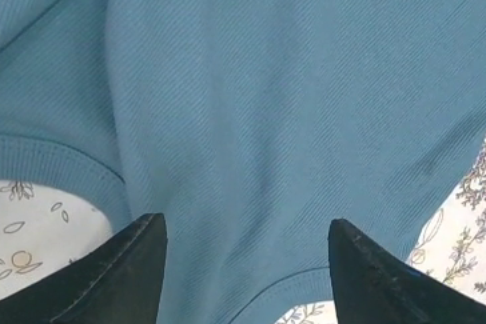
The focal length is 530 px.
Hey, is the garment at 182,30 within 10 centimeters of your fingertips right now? Yes
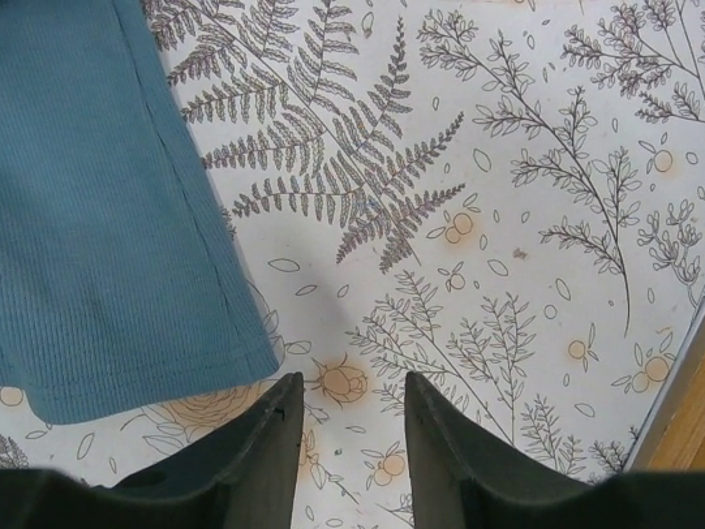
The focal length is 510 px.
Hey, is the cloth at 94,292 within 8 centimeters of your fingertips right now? No
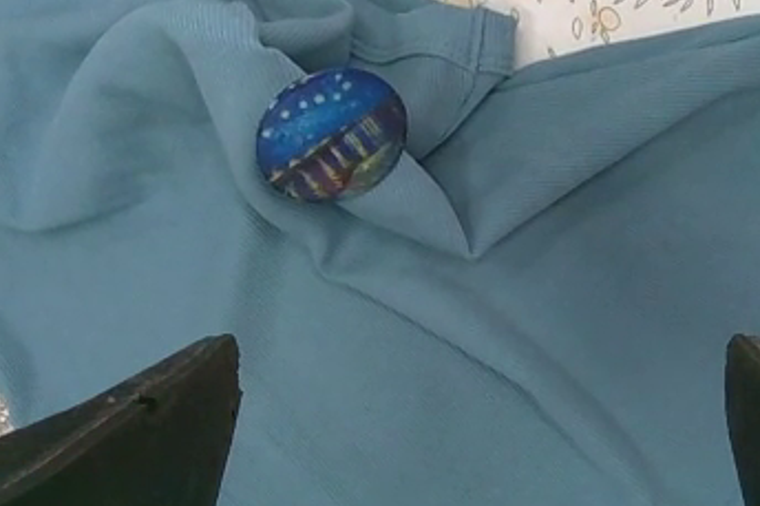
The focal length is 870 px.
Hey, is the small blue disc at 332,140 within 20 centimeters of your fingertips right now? Yes
